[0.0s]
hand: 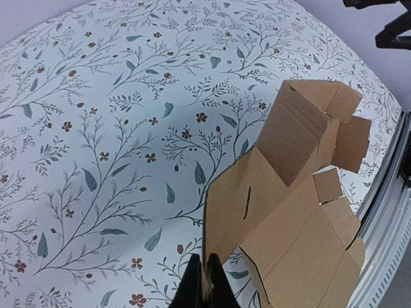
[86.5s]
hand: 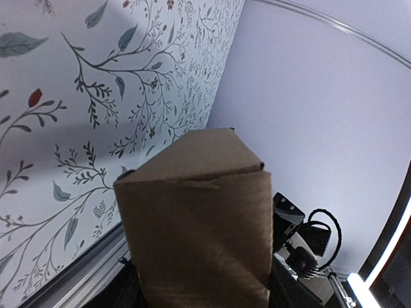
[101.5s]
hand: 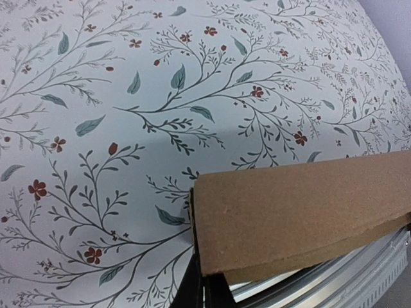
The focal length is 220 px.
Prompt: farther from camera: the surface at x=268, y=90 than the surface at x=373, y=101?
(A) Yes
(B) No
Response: B

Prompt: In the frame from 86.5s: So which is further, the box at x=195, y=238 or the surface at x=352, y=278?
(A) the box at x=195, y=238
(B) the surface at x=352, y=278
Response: B

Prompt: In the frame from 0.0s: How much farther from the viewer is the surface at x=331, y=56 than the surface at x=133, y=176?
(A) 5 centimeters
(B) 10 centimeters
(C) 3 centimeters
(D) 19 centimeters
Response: D

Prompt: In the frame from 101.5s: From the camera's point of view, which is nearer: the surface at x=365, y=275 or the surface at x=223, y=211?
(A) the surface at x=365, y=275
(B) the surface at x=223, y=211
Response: B

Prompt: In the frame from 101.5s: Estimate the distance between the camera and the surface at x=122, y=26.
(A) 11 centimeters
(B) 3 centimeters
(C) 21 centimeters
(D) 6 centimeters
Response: C

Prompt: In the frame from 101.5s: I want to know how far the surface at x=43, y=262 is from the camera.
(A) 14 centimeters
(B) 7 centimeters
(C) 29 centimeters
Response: A

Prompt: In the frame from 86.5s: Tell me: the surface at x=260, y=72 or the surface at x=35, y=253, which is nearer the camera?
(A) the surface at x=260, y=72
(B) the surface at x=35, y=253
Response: B

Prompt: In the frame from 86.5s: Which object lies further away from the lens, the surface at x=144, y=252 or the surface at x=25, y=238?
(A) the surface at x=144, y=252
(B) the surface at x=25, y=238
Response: B

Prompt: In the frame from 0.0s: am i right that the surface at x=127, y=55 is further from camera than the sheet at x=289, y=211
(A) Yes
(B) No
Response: A

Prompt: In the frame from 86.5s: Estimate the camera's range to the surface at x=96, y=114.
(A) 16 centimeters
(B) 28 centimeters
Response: A

